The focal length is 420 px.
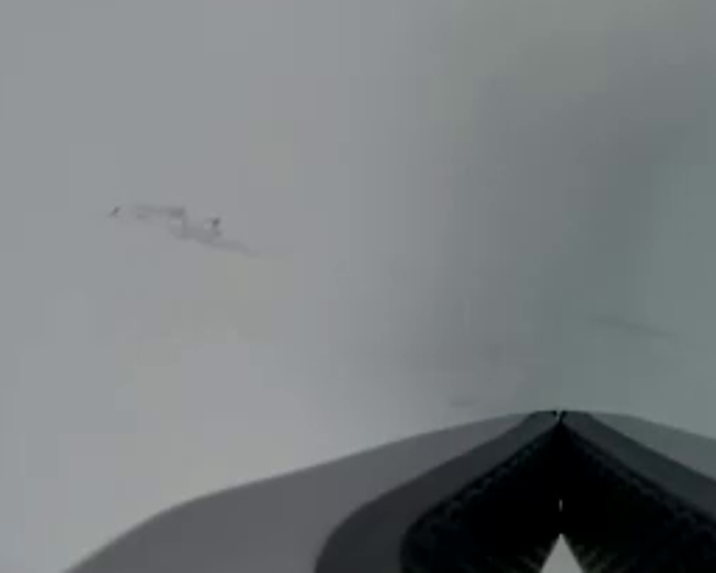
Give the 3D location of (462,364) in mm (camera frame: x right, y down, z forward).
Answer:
(68, 54, 287)

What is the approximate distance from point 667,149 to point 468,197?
5.76 inches

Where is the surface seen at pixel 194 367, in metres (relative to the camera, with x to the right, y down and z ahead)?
(-0.117, 0.058, 0.326)

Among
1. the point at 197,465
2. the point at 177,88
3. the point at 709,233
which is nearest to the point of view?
the point at 709,233

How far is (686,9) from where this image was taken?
7.65 inches

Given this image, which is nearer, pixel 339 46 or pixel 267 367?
pixel 339 46

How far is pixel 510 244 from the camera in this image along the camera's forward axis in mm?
261

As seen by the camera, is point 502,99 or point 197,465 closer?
point 502,99

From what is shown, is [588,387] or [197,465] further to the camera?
[197,465]

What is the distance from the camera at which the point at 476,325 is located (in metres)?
0.278

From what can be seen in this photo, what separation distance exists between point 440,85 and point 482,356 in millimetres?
183

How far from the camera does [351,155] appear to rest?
270mm

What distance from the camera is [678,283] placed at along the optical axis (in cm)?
24.2

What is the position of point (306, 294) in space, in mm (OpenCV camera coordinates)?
(-33, 6, 296)

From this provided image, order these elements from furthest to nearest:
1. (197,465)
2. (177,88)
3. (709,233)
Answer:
(197,465)
(177,88)
(709,233)

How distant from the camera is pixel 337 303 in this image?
293 millimetres

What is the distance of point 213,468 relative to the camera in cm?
34.5

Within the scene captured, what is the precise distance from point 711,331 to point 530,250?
162 millimetres

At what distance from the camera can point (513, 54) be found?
0.233 metres

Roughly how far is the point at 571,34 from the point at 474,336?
0.714 feet

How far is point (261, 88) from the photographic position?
27.3cm

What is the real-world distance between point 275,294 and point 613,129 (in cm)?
25.2

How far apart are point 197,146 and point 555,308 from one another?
262mm
